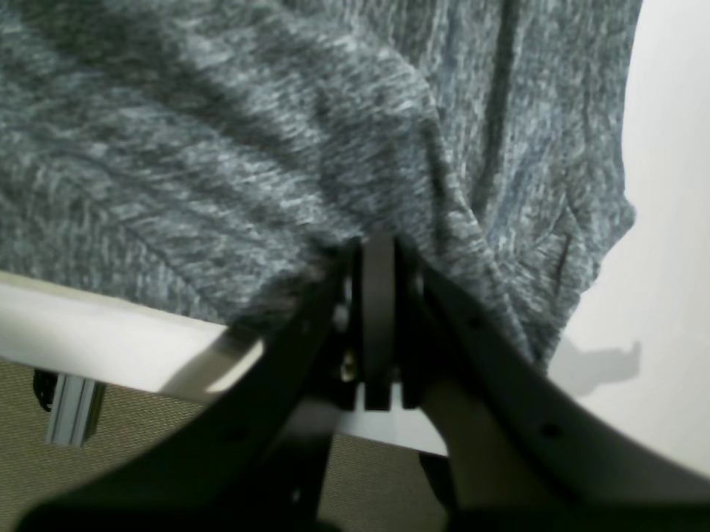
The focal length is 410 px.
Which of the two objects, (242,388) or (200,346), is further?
(200,346)

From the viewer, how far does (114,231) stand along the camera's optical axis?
0.376ft

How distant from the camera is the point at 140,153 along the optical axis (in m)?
0.114

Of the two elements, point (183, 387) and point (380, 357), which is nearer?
point (380, 357)

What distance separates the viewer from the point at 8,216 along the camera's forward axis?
0.112 m

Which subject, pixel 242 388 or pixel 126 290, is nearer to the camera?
pixel 242 388

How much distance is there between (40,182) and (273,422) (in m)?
0.096

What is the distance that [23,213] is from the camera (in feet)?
0.366

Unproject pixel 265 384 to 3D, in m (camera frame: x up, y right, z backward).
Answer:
(-0.019, -0.014, -0.066)

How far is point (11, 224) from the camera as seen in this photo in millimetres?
112

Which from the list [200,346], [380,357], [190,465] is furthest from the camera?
[200,346]

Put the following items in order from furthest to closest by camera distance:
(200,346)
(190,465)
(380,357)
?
(200,346) > (380,357) > (190,465)

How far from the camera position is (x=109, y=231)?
11.4 centimetres

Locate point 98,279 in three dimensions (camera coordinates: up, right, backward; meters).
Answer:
(-0.004, -0.070, -0.118)

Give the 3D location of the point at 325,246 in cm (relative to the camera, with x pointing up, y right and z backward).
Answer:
(0.5, -0.8, -11.1)

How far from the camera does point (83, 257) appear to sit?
0.116 m

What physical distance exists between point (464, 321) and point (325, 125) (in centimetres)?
6.3

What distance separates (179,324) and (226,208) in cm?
4.0

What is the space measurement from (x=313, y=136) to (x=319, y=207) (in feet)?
0.062

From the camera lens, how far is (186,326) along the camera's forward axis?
124 mm

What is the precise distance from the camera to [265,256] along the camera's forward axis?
110mm

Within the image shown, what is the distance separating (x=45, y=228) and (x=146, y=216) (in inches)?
0.98

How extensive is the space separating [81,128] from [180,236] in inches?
1.50
